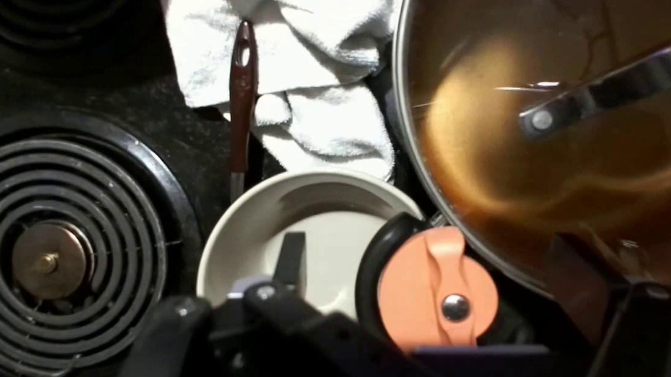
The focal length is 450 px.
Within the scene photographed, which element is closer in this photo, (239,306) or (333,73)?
(239,306)

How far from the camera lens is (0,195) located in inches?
13.47

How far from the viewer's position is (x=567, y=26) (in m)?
0.29

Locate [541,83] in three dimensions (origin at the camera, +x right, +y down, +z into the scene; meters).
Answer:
(0.136, -0.069, 0.295)

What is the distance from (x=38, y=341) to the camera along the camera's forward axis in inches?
13.80

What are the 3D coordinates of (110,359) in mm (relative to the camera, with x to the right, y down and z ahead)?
(-178, 136, 353)

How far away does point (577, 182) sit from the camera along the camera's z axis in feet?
0.96

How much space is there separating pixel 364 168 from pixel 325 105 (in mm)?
53

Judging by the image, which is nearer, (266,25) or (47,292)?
(266,25)

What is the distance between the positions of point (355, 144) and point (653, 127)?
19.0 centimetres

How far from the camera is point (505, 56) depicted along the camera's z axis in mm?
294

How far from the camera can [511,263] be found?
0.730ft

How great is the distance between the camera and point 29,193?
338 mm

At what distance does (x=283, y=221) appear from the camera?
0.32 m

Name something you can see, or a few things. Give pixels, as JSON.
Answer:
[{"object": "glass lid", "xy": [466, 76]}]

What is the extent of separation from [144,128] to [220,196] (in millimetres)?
77

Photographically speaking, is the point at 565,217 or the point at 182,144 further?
the point at 182,144

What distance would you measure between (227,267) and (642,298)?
0.752 ft
